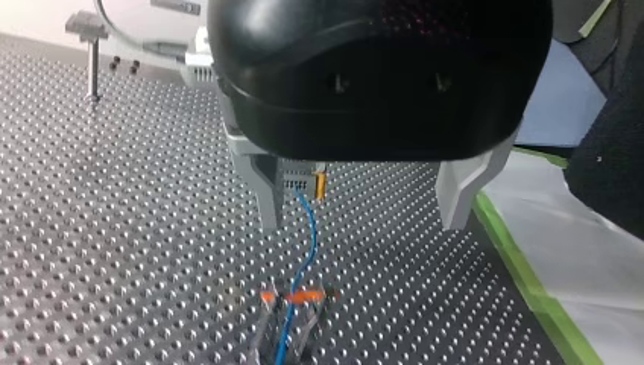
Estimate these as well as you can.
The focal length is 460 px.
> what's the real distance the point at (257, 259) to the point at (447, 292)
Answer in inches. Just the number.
8.3
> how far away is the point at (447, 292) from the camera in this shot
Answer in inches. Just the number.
20.1
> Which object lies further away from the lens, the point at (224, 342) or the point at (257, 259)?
point at (257, 259)
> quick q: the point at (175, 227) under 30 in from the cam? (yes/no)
Yes.
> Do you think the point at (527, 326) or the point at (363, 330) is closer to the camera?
point at (363, 330)
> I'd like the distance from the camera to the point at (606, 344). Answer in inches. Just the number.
20.3
